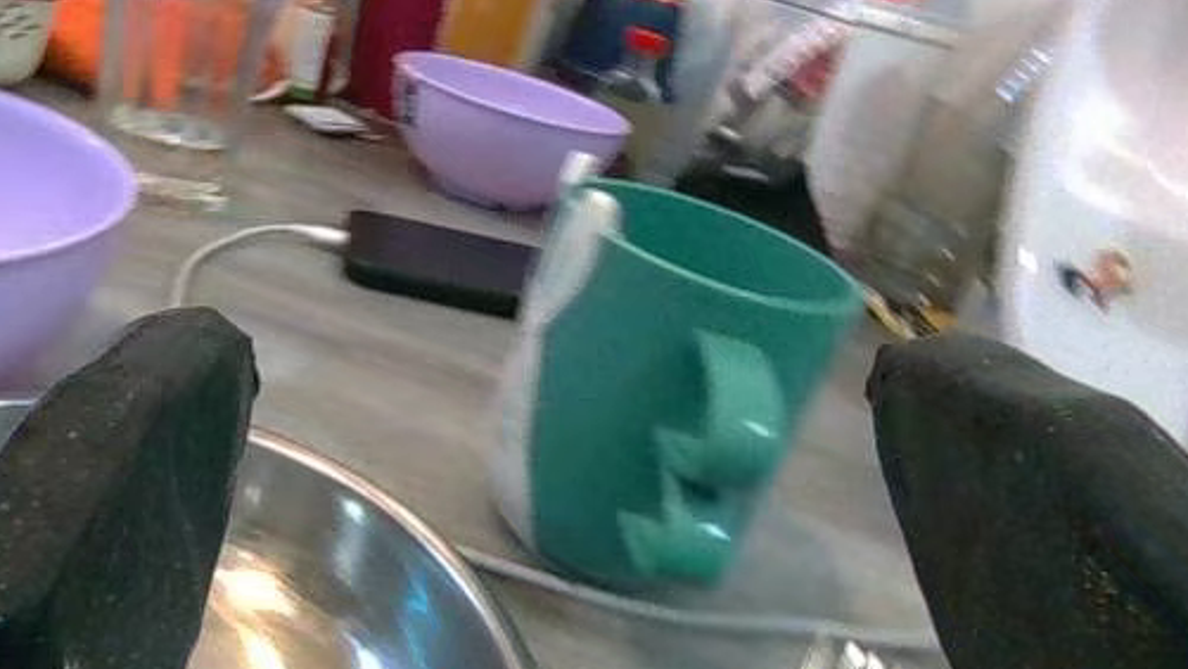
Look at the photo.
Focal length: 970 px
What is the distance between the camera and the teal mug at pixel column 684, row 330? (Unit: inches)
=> About 8.5 in
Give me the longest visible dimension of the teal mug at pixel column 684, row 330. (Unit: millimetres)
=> About 111 mm
